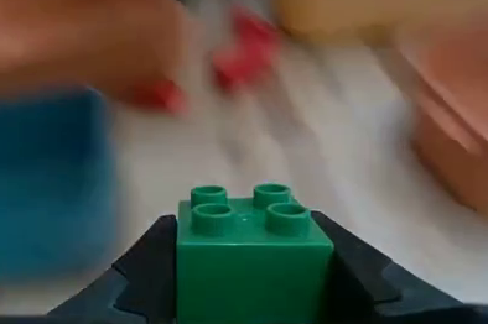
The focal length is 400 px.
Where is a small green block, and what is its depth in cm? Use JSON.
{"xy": [255, 249], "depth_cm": 8.1}
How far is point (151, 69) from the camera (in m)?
0.435
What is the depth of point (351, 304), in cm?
6.9
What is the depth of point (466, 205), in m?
0.302
